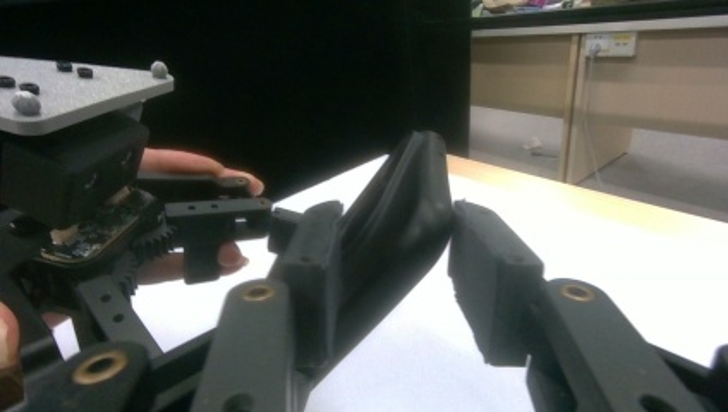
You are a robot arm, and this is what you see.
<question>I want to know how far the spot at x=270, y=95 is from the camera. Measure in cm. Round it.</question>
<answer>123 cm</answer>
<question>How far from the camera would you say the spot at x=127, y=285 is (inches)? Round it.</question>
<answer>5 in</answer>
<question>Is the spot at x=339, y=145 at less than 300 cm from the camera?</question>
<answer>yes</answer>
